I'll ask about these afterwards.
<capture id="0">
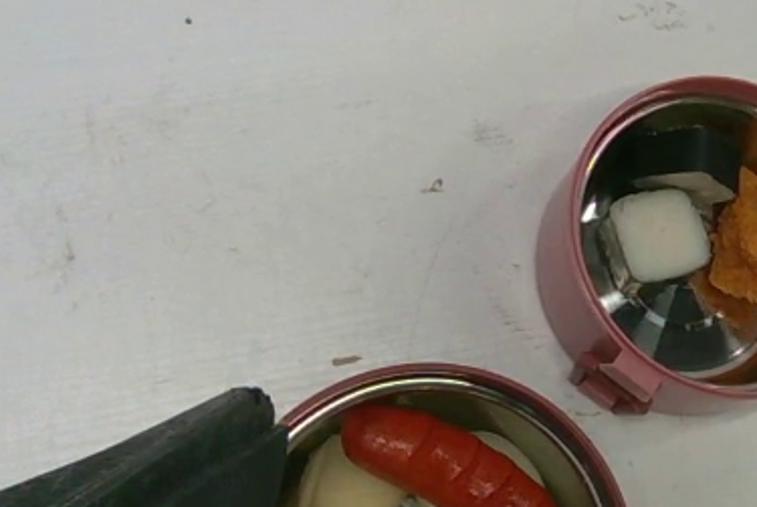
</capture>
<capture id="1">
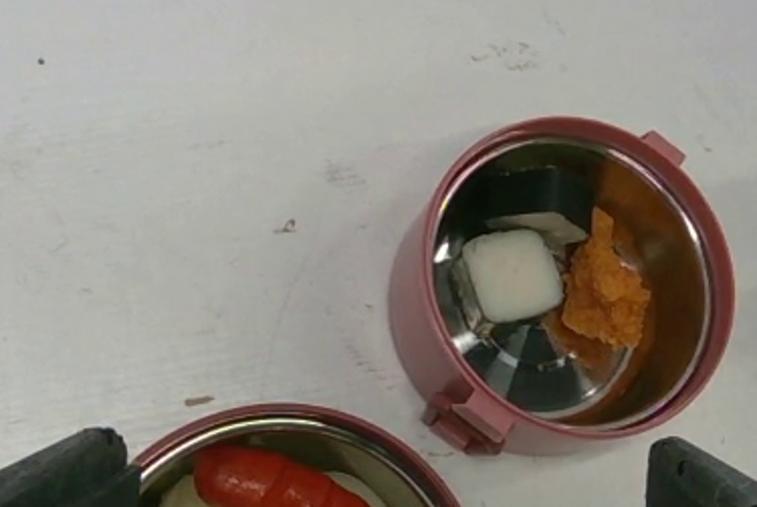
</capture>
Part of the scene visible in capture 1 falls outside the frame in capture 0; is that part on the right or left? Right.
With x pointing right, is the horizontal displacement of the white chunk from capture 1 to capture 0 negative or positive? Positive.
